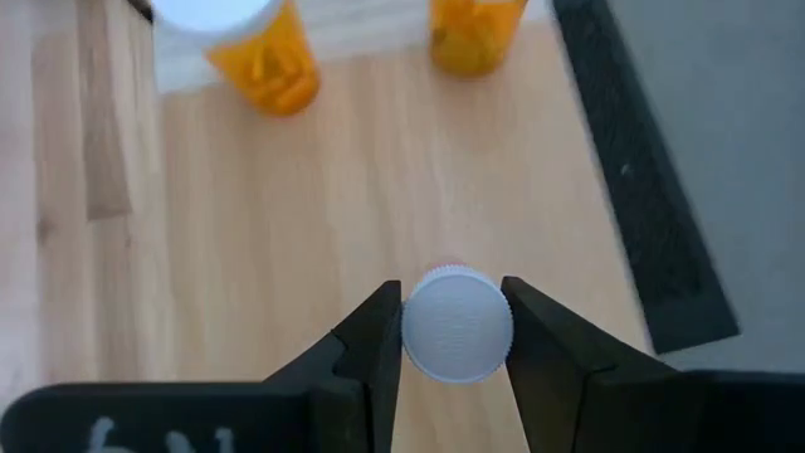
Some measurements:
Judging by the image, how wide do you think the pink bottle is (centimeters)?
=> 2.5cm.
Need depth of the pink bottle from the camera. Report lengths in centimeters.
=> 9.2cm.
